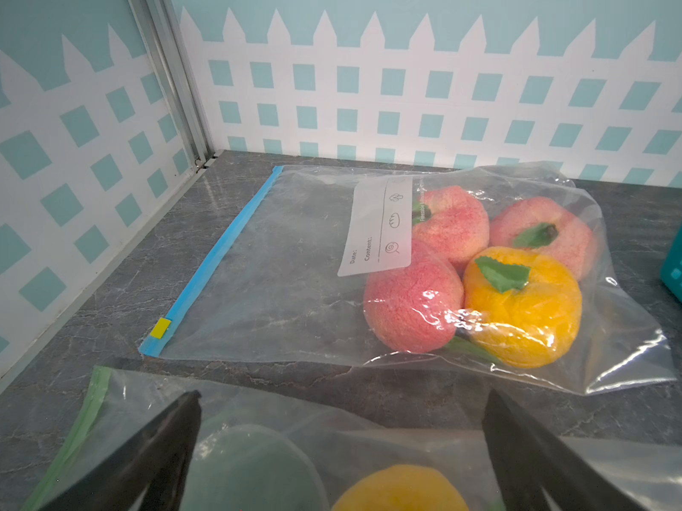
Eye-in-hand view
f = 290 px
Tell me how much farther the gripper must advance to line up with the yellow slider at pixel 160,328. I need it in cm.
~10.6 centimeters

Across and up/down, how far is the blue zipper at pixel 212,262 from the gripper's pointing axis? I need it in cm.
Left 12.0 centimeters, down 4.4 centimeters

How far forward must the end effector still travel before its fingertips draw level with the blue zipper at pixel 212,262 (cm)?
~17.0 centimeters

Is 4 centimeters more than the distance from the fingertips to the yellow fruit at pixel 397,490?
No

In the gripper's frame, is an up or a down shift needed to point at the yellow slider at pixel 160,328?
Down

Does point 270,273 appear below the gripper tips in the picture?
No

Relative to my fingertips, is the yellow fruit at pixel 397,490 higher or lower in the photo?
Lower

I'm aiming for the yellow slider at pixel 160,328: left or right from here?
Left

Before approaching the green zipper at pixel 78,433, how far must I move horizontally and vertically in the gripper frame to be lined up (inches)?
Left 6.3 inches, down 3.4 inches

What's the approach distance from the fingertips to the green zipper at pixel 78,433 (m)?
~0.046 meters

